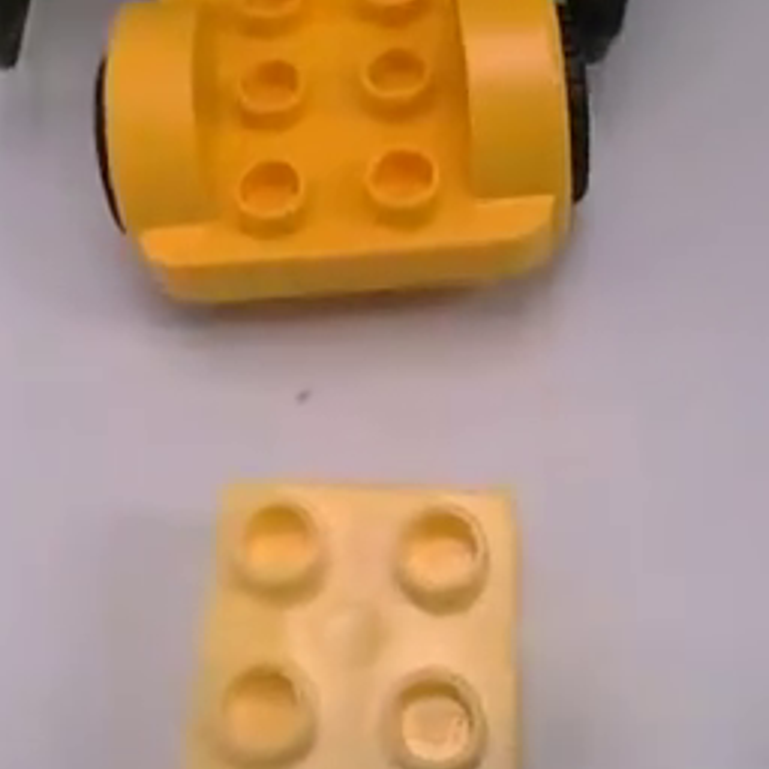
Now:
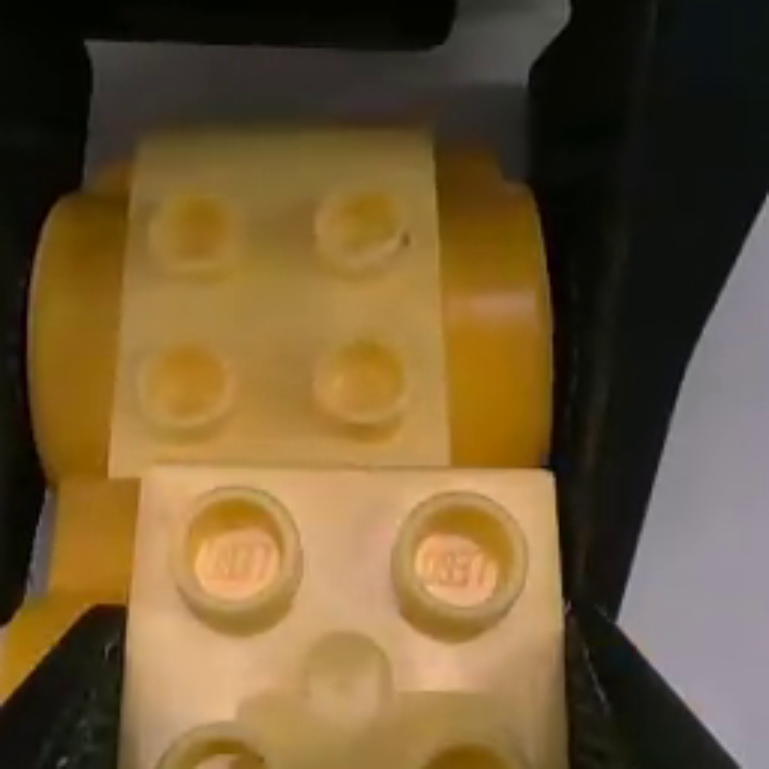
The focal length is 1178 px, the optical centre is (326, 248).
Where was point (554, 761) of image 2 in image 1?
on the gripper
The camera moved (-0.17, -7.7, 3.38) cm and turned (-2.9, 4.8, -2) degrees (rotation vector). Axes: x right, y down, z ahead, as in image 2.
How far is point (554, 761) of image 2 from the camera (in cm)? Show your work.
In image 1: it moves with the camera, so can't triangulate
Depth ~ 8.2 cm
